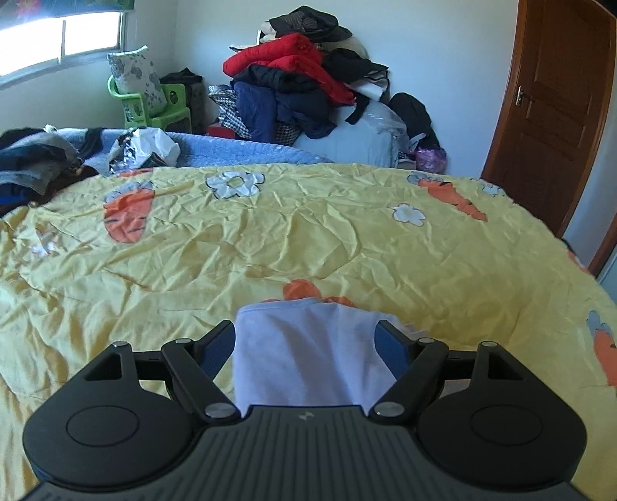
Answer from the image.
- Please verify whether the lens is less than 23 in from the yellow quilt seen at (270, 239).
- yes
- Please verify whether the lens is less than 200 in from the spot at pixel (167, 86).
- yes
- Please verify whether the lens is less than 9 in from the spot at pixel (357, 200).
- no
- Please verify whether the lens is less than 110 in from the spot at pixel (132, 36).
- yes
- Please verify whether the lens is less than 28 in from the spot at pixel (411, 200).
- yes
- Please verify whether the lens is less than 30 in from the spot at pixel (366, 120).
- no
